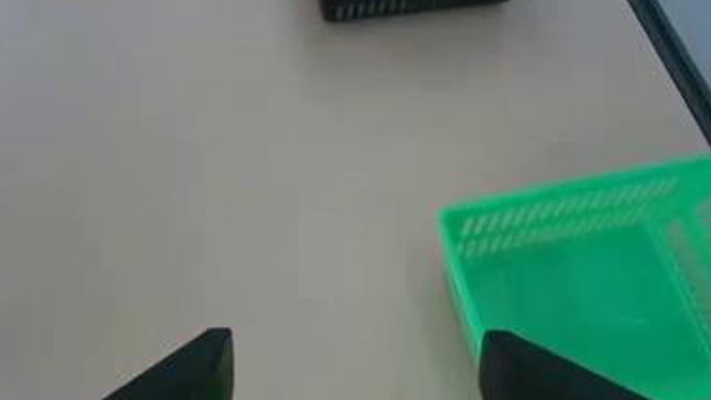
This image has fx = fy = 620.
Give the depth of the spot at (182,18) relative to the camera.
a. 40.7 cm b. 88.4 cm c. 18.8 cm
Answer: a
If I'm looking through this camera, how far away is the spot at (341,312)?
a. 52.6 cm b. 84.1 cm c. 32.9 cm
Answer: c
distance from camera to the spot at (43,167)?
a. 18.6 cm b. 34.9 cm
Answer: b
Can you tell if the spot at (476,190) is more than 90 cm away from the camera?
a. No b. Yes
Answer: a
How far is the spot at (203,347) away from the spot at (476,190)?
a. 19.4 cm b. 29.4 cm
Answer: b
